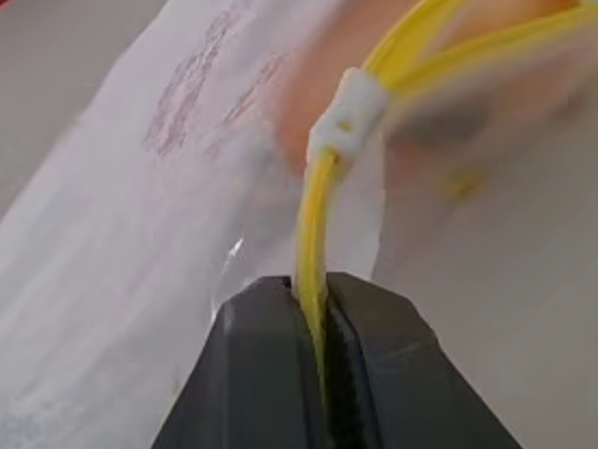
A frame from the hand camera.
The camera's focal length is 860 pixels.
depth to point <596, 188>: 18 centimetres.
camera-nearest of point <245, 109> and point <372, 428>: Point <372, 428>.
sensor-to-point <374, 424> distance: 7 centimetres.
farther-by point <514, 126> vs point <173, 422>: 12 centimetres.
